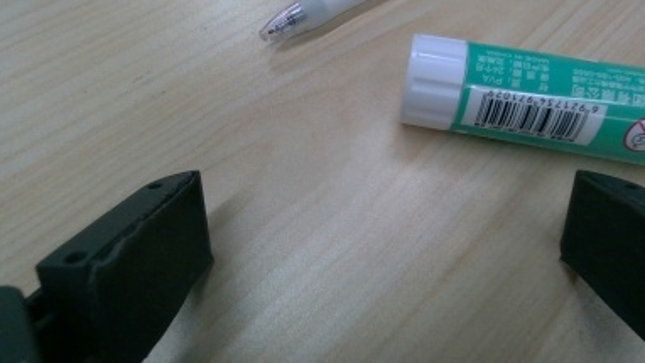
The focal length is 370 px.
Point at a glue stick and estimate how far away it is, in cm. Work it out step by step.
Location: (596, 108)
Edge pixels: (552, 147), (566, 59)
Size in pixels = √((566 - 552)² + (147 - 59)²) = 89 px
True size ≈ 2.3 cm
Depth = focal length · true size / size in pixels = 370 · 2.3 / 89 = 9.6 cm
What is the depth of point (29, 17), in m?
0.13
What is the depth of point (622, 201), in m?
0.07
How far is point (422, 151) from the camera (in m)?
0.11
